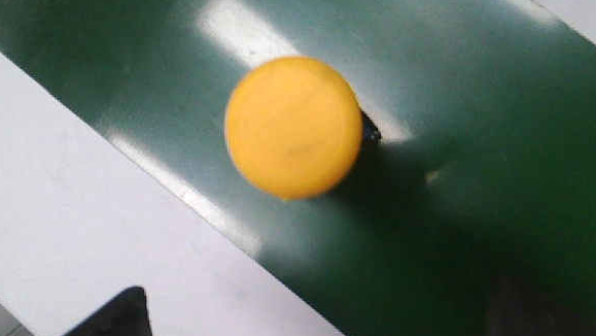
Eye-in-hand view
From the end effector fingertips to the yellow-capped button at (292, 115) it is 4.7 centimeters.
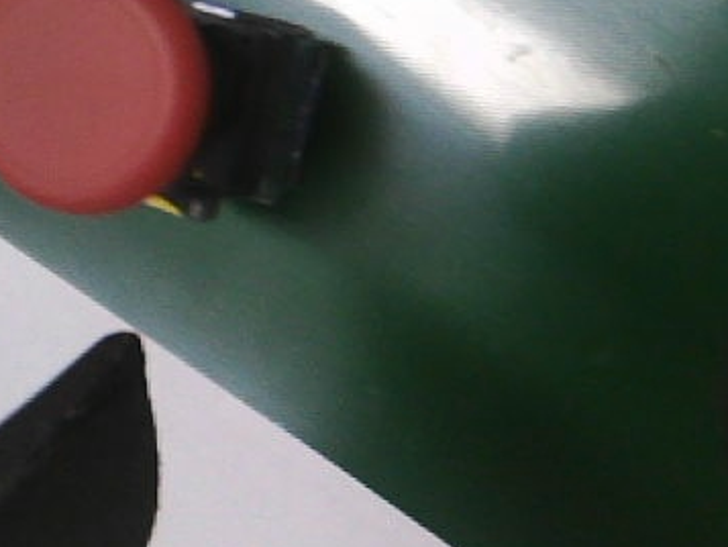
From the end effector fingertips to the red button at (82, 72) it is 7.2 centimeters.
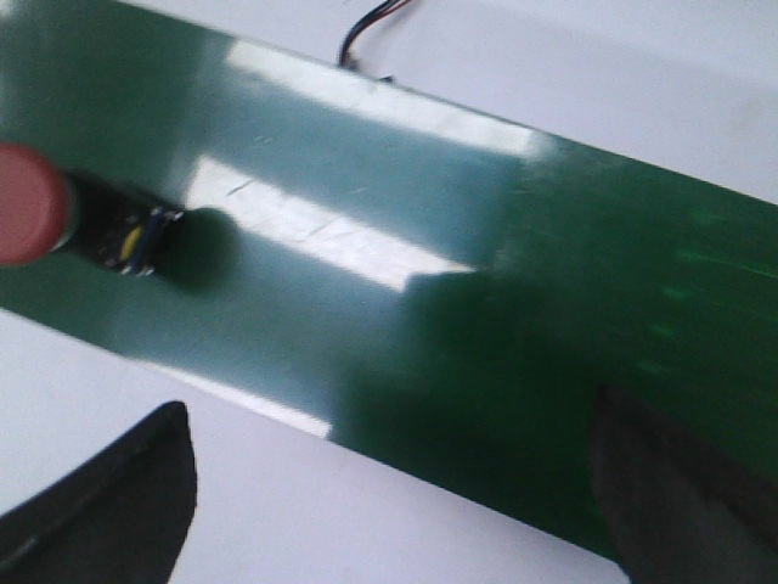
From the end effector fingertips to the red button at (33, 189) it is 14.1 centimeters.
